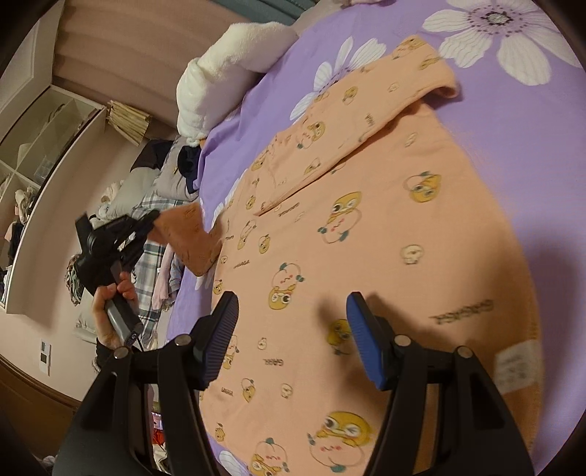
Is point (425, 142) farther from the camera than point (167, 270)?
No.
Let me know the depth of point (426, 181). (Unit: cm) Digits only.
11.7
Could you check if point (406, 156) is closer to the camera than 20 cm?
Yes.
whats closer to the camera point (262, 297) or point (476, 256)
point (476, 256)
